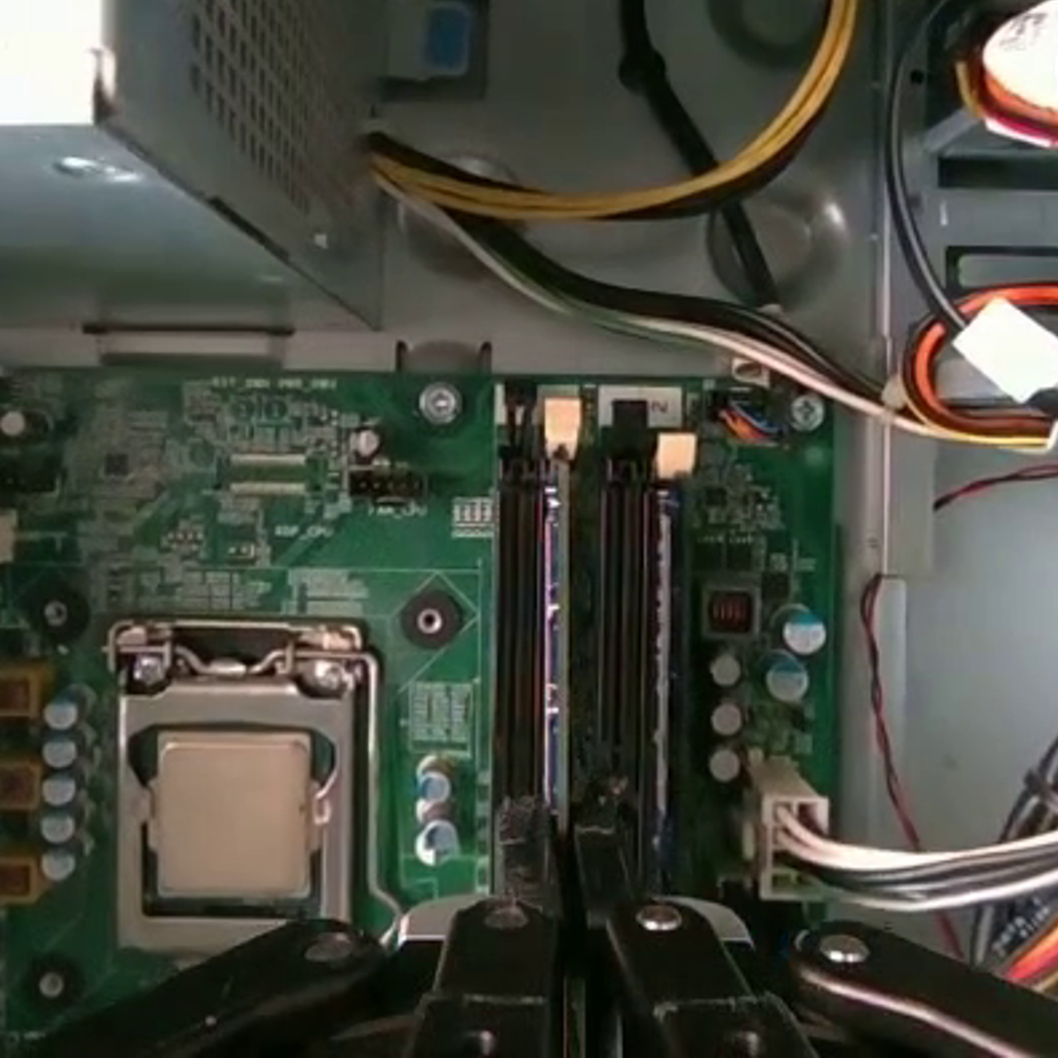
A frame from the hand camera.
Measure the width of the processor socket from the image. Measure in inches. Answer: 1.3
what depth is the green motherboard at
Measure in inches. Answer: 8.3
